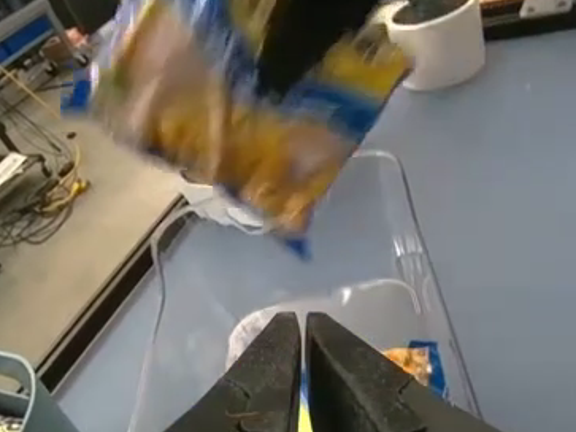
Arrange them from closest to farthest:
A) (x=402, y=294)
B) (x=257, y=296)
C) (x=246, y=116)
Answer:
1. (x=246, y=116)
2. (x=402, y=294)
3. (x=257, y=296)

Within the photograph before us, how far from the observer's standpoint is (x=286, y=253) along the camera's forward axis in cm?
45.3

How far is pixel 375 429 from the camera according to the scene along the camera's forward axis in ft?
0.200

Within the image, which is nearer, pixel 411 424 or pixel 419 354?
pixel 411 424

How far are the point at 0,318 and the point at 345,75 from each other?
231.9cm

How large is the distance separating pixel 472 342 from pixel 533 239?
98 mm

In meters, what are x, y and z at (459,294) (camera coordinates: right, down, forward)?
(0.116, 0.054, 0.355)

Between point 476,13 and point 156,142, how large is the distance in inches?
18.35

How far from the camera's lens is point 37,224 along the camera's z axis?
2.683 meters

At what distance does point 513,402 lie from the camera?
28.4 cm

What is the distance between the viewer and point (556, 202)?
1.284ft

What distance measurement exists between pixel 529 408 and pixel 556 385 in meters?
0.021

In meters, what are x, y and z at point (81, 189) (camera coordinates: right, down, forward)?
(-1.156, -0.145, 2.819)

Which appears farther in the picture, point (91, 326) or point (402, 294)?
point (91, 326)

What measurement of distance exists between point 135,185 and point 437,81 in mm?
2261

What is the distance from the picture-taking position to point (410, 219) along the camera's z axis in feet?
1.418

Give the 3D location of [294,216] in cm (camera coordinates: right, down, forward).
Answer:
(0.2, 0.1, 22.9)

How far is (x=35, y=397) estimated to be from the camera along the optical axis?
24.7 cm

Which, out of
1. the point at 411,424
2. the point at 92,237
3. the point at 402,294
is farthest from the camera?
the point at 92,237

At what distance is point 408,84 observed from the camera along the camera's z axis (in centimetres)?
60.0

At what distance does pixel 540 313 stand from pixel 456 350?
0.184 feet

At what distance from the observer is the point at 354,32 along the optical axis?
0.205 meters
